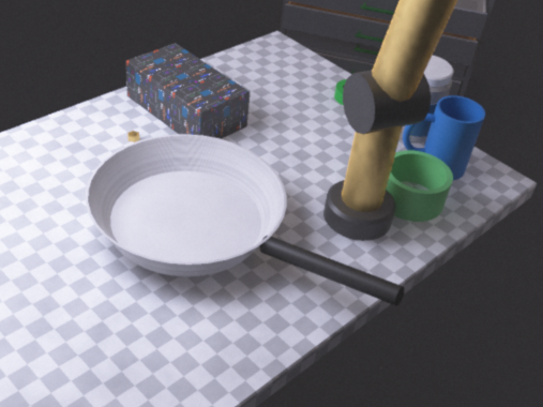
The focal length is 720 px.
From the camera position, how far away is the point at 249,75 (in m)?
1.177

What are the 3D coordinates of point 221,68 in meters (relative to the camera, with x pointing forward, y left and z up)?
(1.186, 0.082, 0.221)

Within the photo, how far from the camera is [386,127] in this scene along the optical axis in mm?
805

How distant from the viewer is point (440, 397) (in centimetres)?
163.7

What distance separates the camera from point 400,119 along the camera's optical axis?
0.799 m

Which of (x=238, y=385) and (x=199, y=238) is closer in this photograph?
(x=238, y=385)

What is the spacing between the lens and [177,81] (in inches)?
40.35

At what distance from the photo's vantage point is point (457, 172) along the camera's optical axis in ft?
3.320

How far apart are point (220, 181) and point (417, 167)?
0.885 feet

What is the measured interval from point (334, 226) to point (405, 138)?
188mm

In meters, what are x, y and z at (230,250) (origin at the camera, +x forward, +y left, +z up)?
(0.863, 0.049, -0.056)

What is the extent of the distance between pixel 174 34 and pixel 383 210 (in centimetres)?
206.0

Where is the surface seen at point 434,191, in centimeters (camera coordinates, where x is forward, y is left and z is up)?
(91.8, -20.7, 1.6)

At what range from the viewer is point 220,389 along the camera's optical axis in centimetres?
71.8

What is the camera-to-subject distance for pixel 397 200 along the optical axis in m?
0.931

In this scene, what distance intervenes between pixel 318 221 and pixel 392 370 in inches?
34.33

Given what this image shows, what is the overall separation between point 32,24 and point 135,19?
0.384 m

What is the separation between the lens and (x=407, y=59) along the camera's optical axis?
29.10 inches

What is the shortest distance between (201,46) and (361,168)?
199.6cm
